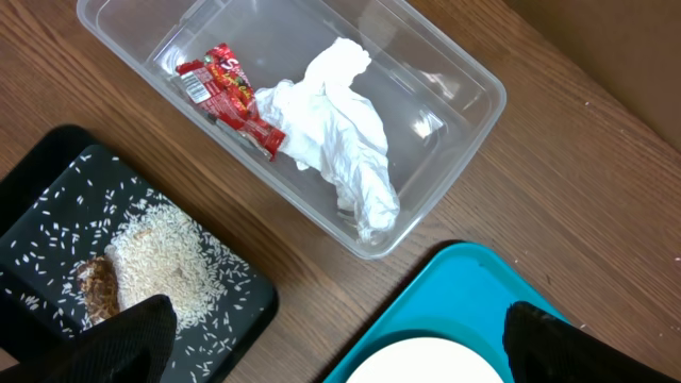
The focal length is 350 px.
the red wrapper at (214, 79) vertical alignment error from the gripper's centerline, hand camera:
Up by 0.9 in.
jaw alignment to the white plate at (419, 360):
Right by 3.2 in, then down by 9.5 in.
fingertips to the black tray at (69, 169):
15.0 in.
jaw tips to the white plate forward along the approach axis:
6.9 in.
sideways alignment to the red wrapper at (214, 79):
Left by 5.1 in.
camera depth of the red wrapper at (214, 79):
13.8 in.
